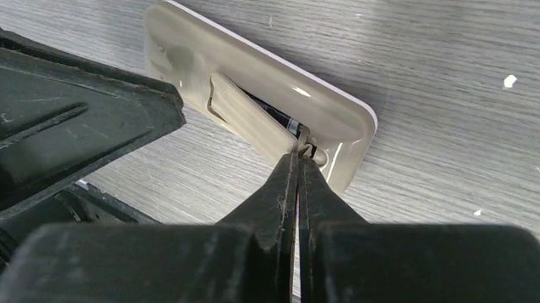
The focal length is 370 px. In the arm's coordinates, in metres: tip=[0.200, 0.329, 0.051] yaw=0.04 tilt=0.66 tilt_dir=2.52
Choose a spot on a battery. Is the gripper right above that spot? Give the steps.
Battery: pixel (281, 119)
Going straight down, the gripper lands at: (311, 153)
Offset right in the picture ≈ -0.017 m
Offset up in the picture ≈ 0.011 m
Picture right, in the arm's axes = (cos(yaw), sin(yaw)) = (cos(0.04), sin(0.04)) = (0.999, 0.040)
Picture up, in the arm's axes = (-sin(yaw), cos(yaw)) = (-0.040, 0.999)
Move = offset right * picture right + offset up * picture up = -0.017 * (0.999, 0.040) + 0.011 * (-0.040, 0.999) = (-0.017, 0.010) m
New position = tip + move = (0.200, 0.329) + (-0.017, 0.010) = (0.183, 0.339) m
Length of the move = sqrt((-0.017)^2 + 0.010^2) = 0.01972 m
Lined up (within 0.02 m)? 0.01972 < 0.02, so yes
